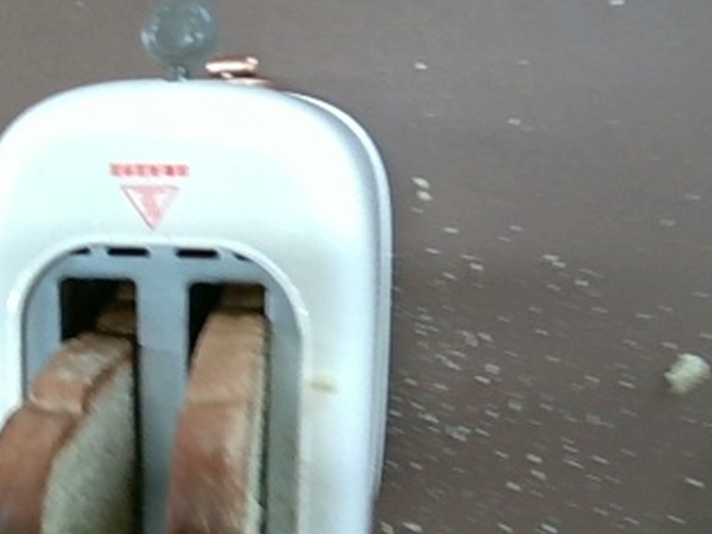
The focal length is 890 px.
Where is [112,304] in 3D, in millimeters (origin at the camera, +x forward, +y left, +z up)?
(304, 84, -13)

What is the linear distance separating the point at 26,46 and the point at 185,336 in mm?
221

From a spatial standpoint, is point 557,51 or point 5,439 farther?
point 557,51

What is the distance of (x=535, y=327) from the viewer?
0.435 m

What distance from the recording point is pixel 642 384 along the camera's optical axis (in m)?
0.436

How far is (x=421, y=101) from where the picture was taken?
42.2 cm

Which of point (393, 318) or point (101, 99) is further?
point (393, 318)

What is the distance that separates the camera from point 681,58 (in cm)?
41.5

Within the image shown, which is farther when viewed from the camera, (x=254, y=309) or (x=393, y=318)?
(x=393, y=318)

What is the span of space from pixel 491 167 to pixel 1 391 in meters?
0.246

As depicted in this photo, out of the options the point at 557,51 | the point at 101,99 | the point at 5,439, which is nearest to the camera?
the point at 5,439

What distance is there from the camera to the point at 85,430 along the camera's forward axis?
241 mm

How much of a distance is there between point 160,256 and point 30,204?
0.043m

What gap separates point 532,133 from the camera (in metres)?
0.422

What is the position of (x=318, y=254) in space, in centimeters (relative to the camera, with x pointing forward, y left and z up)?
(27.2, 1.2, 0.4)

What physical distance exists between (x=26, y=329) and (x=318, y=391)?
0.096m

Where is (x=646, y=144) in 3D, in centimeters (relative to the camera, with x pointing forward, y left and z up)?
(42.1, -13.7, 5.7)

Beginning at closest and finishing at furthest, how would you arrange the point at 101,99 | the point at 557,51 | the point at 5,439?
1. the point at 5,439
2. the point at 101,99
3. the point at 557,51

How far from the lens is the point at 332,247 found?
0.273 meters

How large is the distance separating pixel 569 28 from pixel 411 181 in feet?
0.332

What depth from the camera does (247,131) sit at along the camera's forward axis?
0.266 metres

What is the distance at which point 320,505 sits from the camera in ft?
0.923

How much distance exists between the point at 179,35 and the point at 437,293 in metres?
0.200
